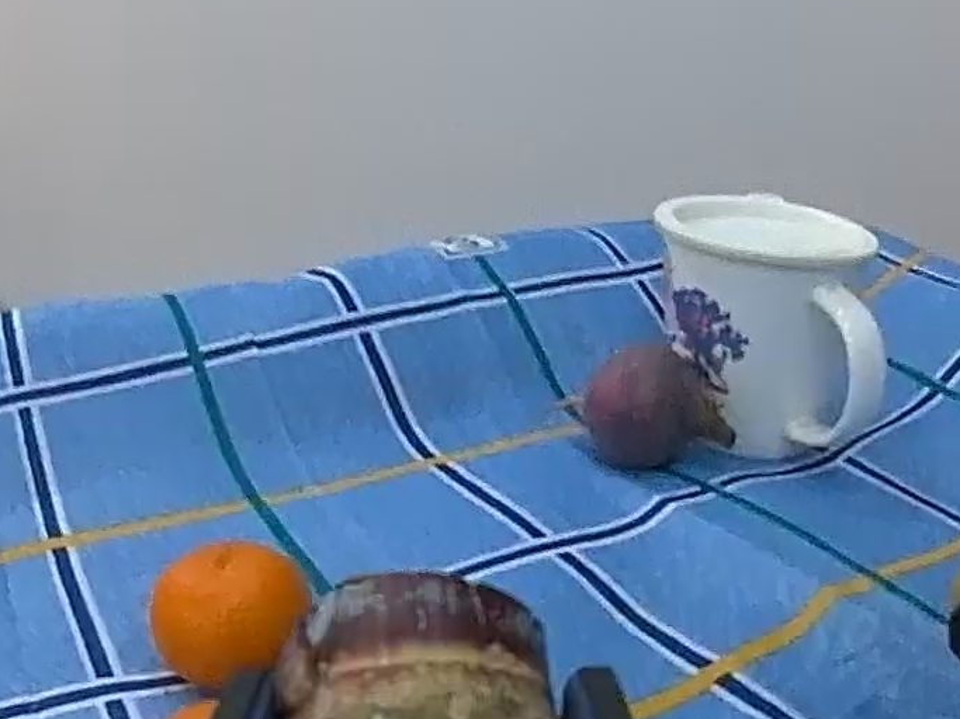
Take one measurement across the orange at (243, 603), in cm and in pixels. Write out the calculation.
Real size: about 4.6 cm
Opposite edges: (154, 641), (303, 578)
Size in the image = sqrt((303 - 154)^2 + (641 - 578)^2) = 162 px
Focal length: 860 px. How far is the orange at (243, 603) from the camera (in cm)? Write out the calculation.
Depth = focal length * real size / size in the image = 860 * 4.6 / 162 = 24.4 cm
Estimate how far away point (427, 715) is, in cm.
10.3
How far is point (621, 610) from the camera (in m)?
0.258
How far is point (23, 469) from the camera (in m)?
0.312
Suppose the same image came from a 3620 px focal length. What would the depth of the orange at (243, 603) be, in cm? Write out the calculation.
Depth = focal length * real size / size in the image = 3620 * 4.6 / 162 = 102.8 cm
